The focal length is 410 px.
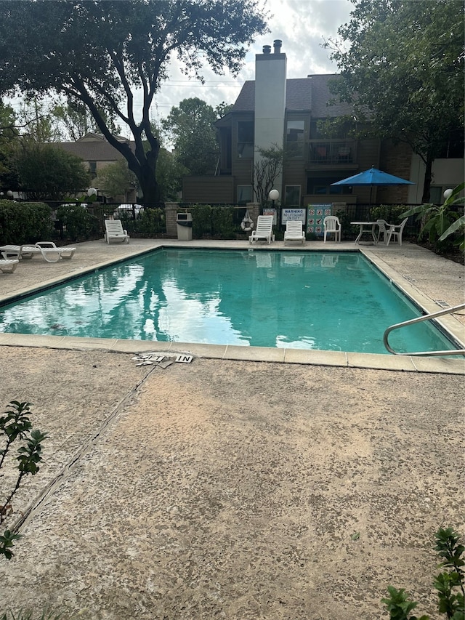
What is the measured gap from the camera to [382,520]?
2.02 m

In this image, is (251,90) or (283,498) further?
(251,90)

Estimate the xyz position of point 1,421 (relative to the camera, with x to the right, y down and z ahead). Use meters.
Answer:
(-0.79, 0.38, 1.39)

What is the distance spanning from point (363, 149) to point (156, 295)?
19465 mm

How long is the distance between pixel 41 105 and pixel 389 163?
23.6m

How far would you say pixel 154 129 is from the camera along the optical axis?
38281 mm

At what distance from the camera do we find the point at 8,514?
5.57 ft

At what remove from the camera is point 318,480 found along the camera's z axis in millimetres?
2316

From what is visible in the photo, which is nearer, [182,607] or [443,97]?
[182,607]

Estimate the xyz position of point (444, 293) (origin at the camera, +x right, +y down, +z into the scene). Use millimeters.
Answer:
(3688, -291, 7121)

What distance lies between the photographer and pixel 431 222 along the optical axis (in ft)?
28.8

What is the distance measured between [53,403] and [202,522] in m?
1.75

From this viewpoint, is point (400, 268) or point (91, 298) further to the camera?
point (400, 268)

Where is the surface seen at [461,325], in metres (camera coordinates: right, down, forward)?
(2.93, 0.20, 5.24)

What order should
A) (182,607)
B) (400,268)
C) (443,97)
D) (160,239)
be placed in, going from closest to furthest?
(182,607) < (400,268) < (443,97) < (160,239)

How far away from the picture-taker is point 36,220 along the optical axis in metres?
12.9

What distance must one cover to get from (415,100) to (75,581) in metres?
13.7

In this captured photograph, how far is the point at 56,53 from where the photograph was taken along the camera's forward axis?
1616 centimetres

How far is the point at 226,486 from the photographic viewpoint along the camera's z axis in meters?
2.26

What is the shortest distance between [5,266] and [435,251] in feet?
39.1

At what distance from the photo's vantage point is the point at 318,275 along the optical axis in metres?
10.2

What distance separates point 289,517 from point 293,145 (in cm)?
2412

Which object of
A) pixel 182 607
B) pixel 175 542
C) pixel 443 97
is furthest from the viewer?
pixel 443 97
